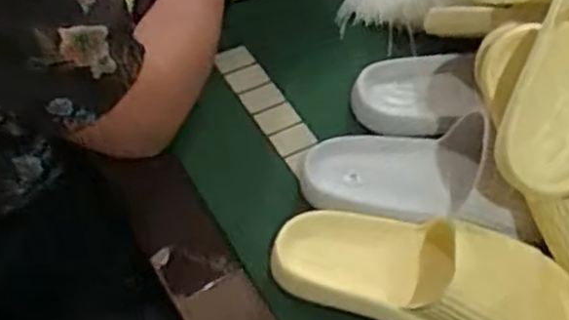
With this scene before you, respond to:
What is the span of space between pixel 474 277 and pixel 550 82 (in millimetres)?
155

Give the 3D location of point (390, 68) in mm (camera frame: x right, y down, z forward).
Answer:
(103, -88, 697)

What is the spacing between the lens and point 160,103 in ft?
1.97

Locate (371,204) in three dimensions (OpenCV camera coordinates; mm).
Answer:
(73, 37, 600)

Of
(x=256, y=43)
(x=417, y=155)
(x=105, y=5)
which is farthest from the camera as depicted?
(x=256, y=43)

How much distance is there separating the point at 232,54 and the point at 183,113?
0.435ft

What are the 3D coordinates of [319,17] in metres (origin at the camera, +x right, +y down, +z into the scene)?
(0.039, -0.156, 0.804)

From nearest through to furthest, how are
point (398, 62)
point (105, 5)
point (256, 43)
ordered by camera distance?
point (105, 5) < point (398, 62) < point (256, 43)

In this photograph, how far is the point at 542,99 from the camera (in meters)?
0.52

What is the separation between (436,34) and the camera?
70.5 cm

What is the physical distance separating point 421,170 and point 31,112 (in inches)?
12.15

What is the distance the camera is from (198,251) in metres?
0.60

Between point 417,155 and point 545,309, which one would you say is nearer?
point 545,309

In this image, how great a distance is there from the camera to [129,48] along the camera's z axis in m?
0.57

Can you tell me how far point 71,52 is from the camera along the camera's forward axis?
0.52m

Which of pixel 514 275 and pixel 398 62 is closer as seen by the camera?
pixel 514 275

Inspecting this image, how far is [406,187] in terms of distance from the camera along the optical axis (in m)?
0.60

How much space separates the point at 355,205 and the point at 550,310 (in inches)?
7.01

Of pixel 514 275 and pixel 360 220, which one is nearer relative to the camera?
pixel 514 275

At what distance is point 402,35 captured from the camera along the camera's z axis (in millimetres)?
759

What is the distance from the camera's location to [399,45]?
761 mm

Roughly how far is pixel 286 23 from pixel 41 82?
33.9 cm

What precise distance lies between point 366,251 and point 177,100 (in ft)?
0.65
